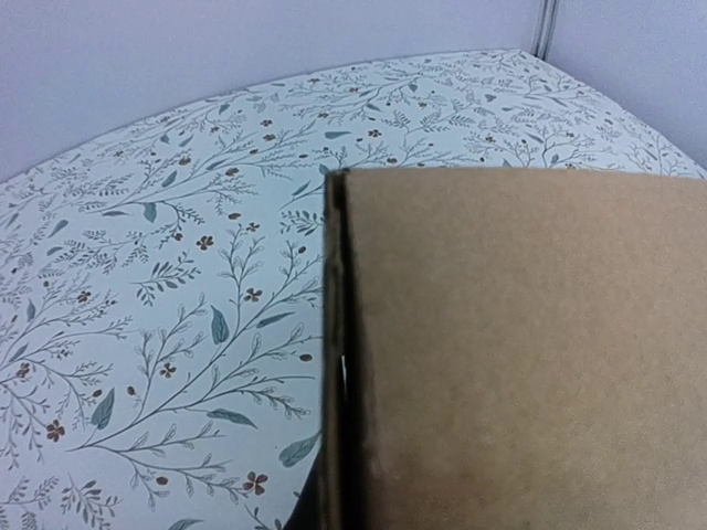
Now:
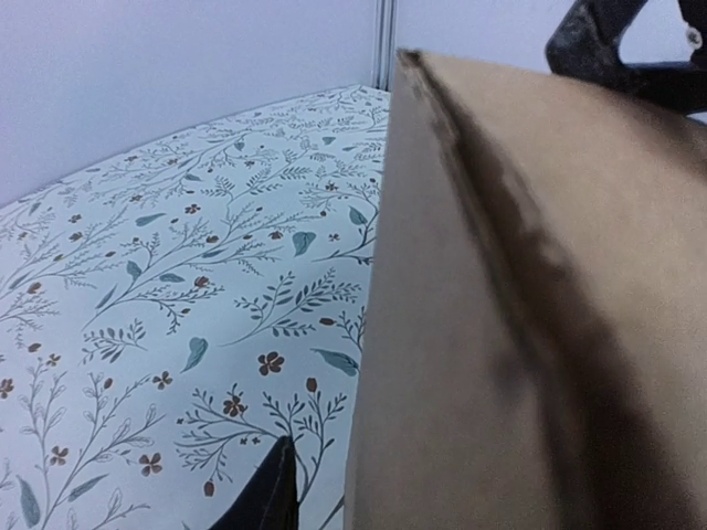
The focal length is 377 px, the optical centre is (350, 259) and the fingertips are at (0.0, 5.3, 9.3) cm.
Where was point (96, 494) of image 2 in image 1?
[282, 325]
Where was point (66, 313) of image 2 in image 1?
[265, 194]
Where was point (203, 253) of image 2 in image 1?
[385, 168]
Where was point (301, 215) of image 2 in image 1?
[464, 157]
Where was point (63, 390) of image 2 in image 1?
[261, 249]
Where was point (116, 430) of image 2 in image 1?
[306, 282]
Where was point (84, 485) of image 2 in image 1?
[272, 317]
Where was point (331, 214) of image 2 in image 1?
[488, 161]
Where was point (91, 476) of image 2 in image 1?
[279, 312]
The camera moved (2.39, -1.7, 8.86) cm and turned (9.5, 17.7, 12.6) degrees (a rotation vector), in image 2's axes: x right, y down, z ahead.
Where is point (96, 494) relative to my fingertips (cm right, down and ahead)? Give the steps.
In image 1: (282, 325)
Lens distortion: too large to triangulate
Depth by eye ≈ 14.0 cm
Right of the camera ≈ -13.3 cm
Down from the camera ≈ 12.3 cm
Offset = (right, down, depth) - fingertips = (-13.3, 12.3, 14.0) - (0.0, 5.3, 9.3) = (-13.3, 7.0, 4.7) cm
Between the fingers? no
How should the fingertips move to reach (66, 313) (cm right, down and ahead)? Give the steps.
In image 1: (265, 194)
Lens distortion: too large to triangulate
Depth by eye ≈ 23.3 cm
Right of the camera ≈ -21.9 cm
Down from the camera ≈ 4.1 cm
Offset = (right, down, depth) - fingertips = (-21.9, 4.1, 23.3) - (0.0, 5.3, 9.3) = (-21.9, -1.2, 14.0) cm
Between the fingers? no
